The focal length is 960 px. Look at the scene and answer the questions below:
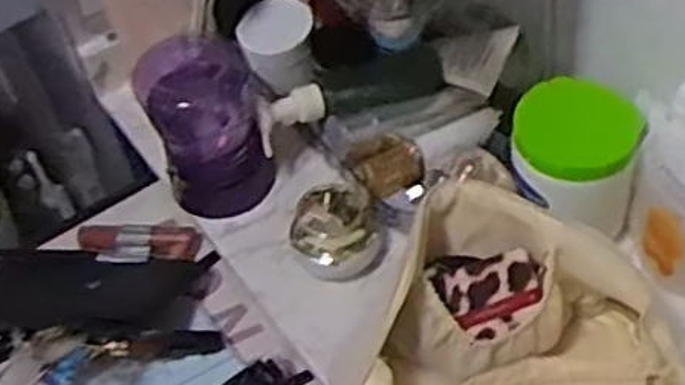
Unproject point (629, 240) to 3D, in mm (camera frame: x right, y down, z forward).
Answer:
(225, 38, 743)

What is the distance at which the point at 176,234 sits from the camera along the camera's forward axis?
82.7 cm

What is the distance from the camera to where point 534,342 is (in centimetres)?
65.0

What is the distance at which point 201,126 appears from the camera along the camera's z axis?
76.5 centimetres

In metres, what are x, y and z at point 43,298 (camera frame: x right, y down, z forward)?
(-0.239, 0.085, 0.782)

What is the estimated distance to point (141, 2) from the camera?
32.13 inches

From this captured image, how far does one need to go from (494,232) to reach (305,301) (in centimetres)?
16.1

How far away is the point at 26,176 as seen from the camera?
1.647 metres

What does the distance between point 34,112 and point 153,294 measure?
2.807 feet

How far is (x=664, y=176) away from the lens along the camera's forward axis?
2.180 feet

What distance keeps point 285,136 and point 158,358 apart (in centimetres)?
20.6

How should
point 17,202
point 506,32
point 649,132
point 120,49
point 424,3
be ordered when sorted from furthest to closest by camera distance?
point 17,202, point 120,49, point 506,32, point 649,132, point 424,3

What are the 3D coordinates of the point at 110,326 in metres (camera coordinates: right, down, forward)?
(-0.180, 0.105, 0.758)

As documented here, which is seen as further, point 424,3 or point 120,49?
point 120,49

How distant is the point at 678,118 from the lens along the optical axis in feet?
2.111

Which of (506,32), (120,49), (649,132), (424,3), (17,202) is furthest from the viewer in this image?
(17,202)

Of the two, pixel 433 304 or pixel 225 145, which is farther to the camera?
pixel 225 145

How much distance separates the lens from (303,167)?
2.702 ft

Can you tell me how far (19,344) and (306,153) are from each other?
27.4 centimetres

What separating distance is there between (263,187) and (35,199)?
987 mm

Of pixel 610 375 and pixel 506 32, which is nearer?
pixel 610 375

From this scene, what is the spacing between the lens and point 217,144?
78.1 centimetres

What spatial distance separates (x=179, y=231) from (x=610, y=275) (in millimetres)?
367
